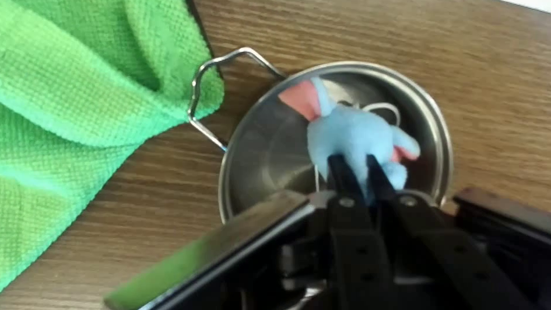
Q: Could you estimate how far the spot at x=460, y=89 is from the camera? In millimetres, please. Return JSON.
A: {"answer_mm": 212}
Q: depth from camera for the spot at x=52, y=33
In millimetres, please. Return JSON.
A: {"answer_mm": 155}
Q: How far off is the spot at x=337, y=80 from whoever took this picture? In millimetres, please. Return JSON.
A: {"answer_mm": 194}
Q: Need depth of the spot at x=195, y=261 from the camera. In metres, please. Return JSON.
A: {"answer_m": 0.102}
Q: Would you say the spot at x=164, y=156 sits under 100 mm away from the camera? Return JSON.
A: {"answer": false}
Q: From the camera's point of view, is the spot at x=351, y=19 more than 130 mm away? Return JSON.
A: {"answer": true}
